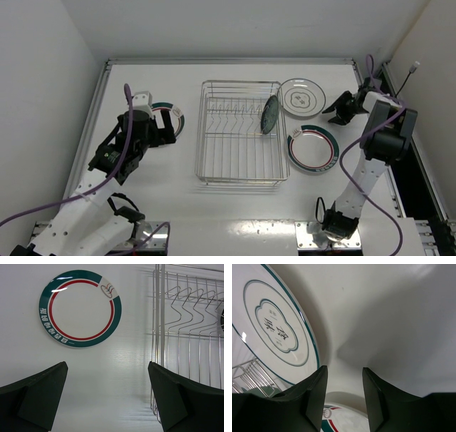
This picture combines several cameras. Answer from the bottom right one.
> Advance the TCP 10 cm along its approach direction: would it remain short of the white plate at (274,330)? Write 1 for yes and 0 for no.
0
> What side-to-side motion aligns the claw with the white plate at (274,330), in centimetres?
Probably 11.0 cm left.
